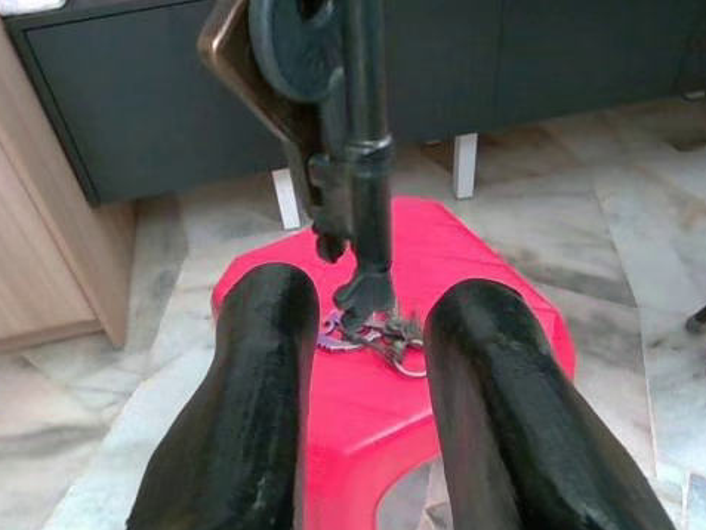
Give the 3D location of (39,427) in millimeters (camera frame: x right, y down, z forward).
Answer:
(-536, 277, 1000)

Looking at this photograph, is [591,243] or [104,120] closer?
[104,120]

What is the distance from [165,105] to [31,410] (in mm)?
579

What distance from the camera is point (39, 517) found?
87.9cm

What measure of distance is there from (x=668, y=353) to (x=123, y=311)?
988 mm

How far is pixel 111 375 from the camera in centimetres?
107.7

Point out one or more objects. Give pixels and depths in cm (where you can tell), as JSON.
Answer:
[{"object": "hook", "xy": [348, 150]}, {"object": "keys", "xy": [373, 336], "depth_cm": 50.8}, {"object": "red stool", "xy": [474, 270]}]

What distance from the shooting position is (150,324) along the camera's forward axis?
3.818ft

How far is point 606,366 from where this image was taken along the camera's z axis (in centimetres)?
101.5

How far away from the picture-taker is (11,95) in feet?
2.816

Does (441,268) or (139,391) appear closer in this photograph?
(441,268)

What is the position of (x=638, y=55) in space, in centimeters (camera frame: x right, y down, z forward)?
(52.7, -38.7, 114.1)

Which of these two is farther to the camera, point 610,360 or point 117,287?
point 117,287

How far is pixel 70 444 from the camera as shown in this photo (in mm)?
972

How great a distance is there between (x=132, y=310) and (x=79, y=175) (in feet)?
0.959

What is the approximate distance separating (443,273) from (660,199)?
37.56 inches

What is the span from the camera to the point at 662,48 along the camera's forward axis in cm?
114.3

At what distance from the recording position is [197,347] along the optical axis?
111.2 cm
